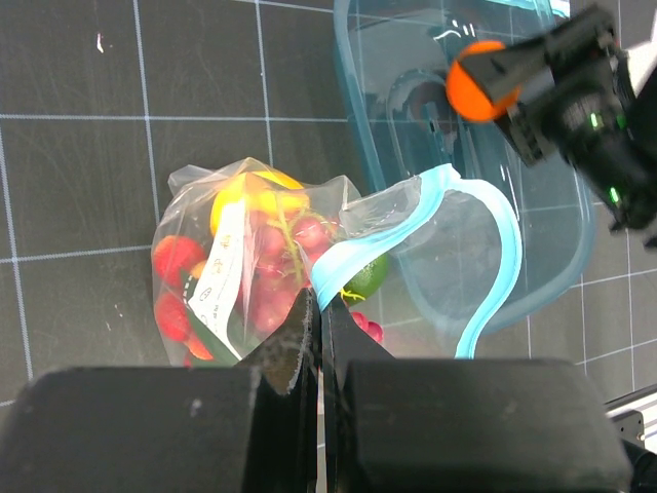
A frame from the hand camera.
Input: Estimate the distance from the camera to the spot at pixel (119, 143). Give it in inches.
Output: roughly 13.0 inches
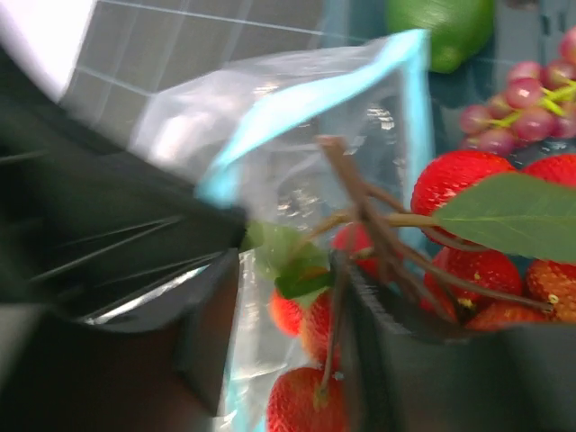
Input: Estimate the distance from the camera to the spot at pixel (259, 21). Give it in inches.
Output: roughly 14.4 inches
